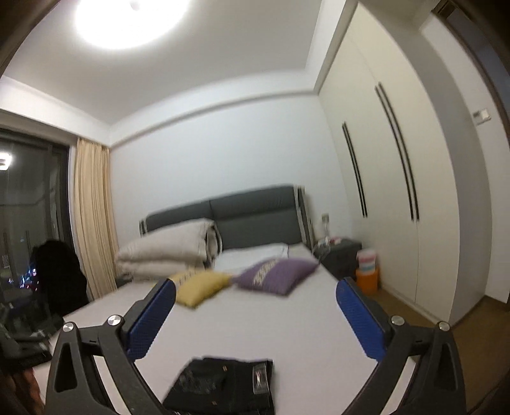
Checking: how far is the grey headboard from my camera right now?
Answer: approx. 204.0 cm
Measure the purple cushion located at (277, 275) for me, longest side.
Answer: approx. 40.9 cm
Camera distance of the purple cushion located at (277, 275)?
Answer: approx. 99.3 cm
